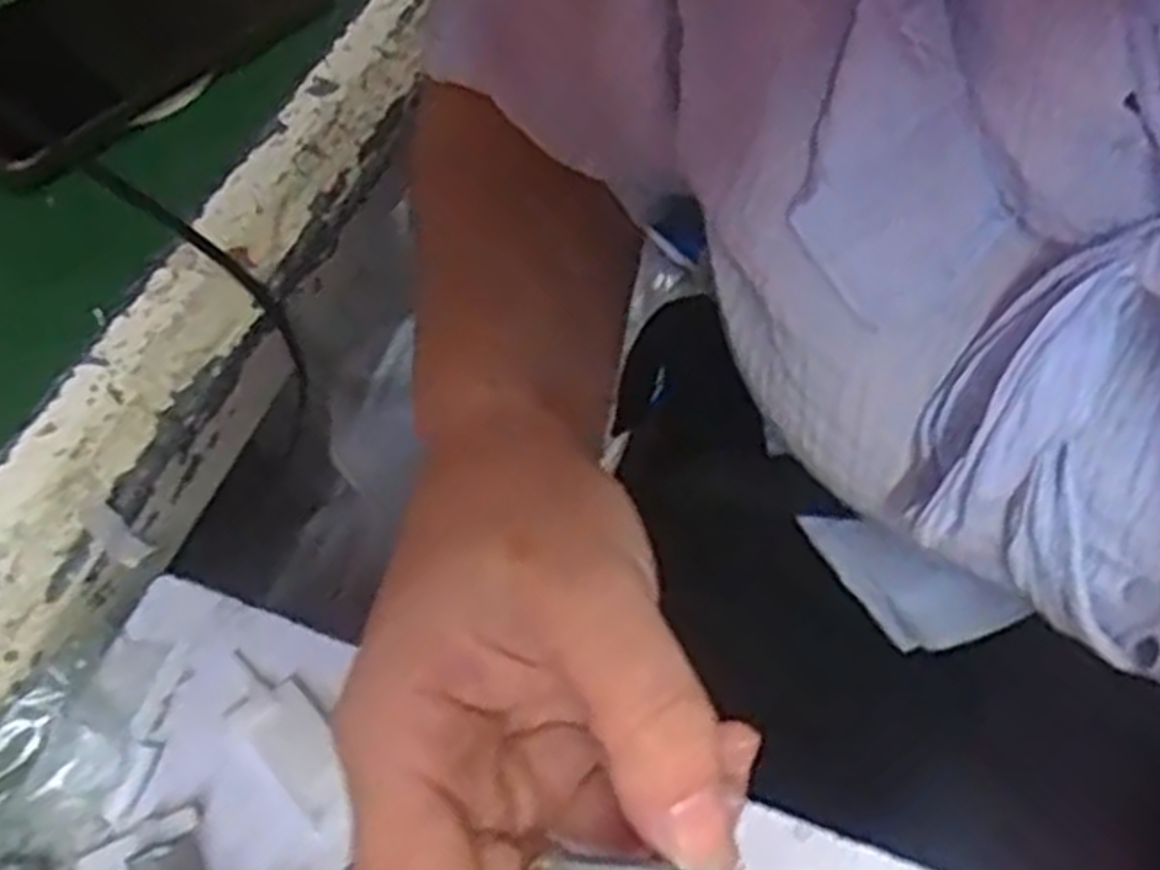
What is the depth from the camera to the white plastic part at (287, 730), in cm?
31.2
